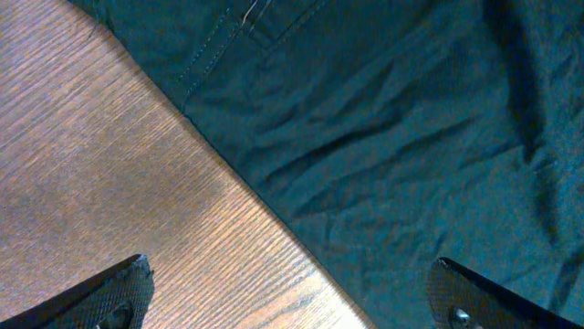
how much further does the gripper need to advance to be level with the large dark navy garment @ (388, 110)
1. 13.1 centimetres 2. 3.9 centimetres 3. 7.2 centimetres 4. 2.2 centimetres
1
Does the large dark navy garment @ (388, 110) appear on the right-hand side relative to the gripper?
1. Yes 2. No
1
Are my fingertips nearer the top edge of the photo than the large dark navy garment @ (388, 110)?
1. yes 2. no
2
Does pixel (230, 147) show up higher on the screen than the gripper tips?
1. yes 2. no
1
